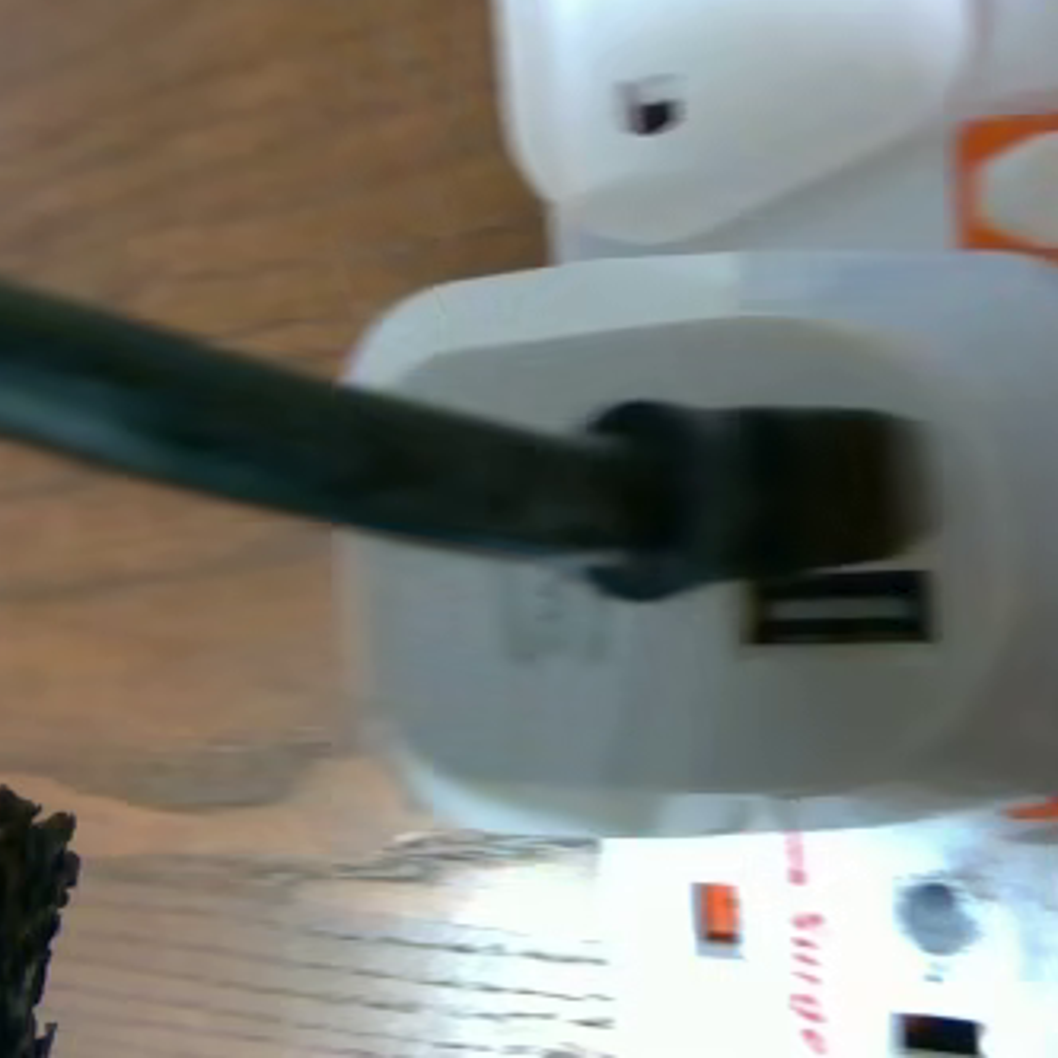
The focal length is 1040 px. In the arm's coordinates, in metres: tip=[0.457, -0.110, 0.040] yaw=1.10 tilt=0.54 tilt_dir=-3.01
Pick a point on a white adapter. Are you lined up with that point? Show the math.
White adapter: at (913, 686)
Spot straight below the gripper: (523, 858)
Offset right in the picture ≈ 0.033 m
Offset up in the picture ≈ 0.020 m
Picture right, in the arm's axes = (cos(yaw), sin(yaw)) = (cos(1.10), sin(1.10)) = (0.454, 0.891)
Picture up, in the arm's axes = (-sin(yaw), cos(yaw)) = (-0.891, 0.454)
Move = offset right × picture right + offset up × picture up = 0.033 × (0.454, 0.891) + 0.020 × (-0.891, 0.454) = (-0.003, 0.038) m
Target = tip + move = (0.457, -0.110) + (-0.003, 0.038) = (0.454, -0.072) m
Length of the move = √((-0.003)² + 0.038²) = 0.038 m
Lined up (within 0.02 m)? 0.038 ≥ 0.02, so no
